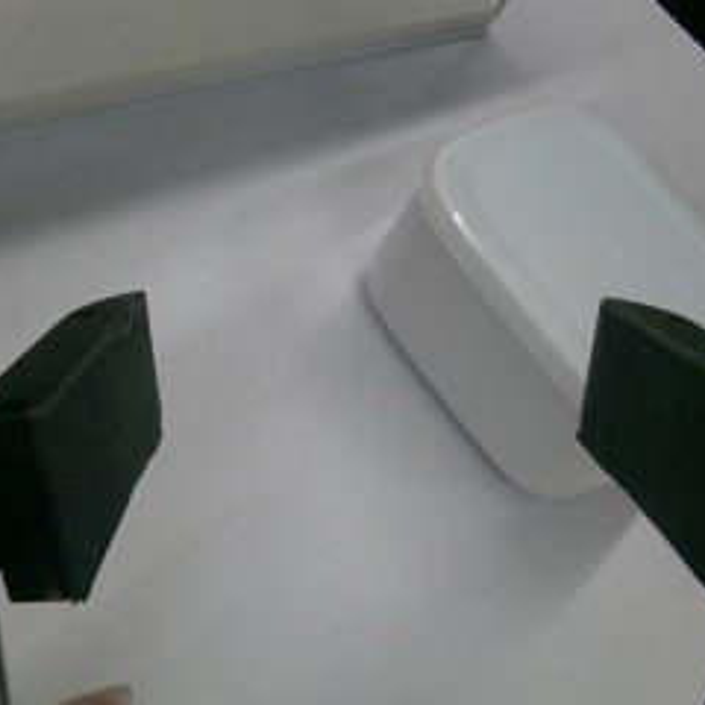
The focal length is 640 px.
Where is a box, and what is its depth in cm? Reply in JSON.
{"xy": [574, 251], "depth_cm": 20.3}
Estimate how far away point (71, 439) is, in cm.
7.8
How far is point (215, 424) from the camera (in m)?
0.198
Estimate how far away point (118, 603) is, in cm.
16.4
